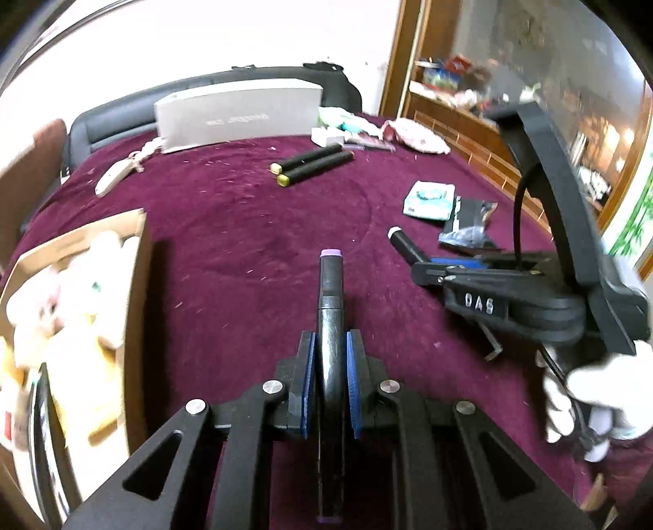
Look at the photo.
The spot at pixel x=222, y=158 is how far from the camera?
Roughly 32.5 centimeters.
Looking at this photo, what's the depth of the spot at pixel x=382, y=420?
About 6.7 centimeters from the camera.
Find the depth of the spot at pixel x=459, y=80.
That's 86.6 centimeters.
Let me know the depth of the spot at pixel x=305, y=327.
I'd estimate 16.5 centimeters.
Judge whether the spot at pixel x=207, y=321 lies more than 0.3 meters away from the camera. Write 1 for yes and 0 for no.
0
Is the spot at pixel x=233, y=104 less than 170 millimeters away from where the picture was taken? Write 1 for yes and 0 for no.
0
